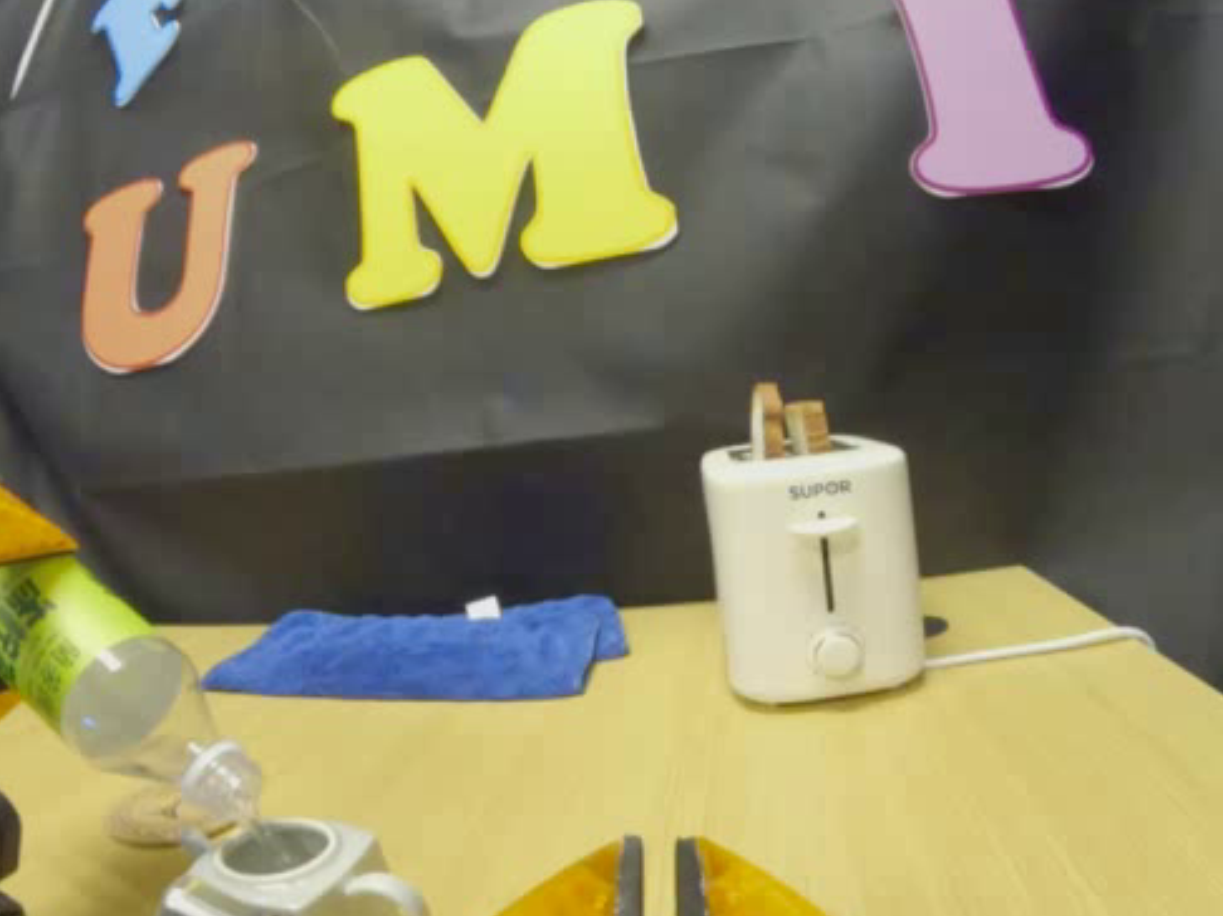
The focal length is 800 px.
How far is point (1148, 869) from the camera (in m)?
0.23
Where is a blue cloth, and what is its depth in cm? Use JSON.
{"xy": [333, 658], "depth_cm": 60.8}
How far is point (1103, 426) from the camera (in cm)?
60.8
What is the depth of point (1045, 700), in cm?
41.1
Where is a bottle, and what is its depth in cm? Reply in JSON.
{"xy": [54, 632], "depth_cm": 19.0}
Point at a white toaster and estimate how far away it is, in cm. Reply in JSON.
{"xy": [816, 557], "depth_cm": 45.2}
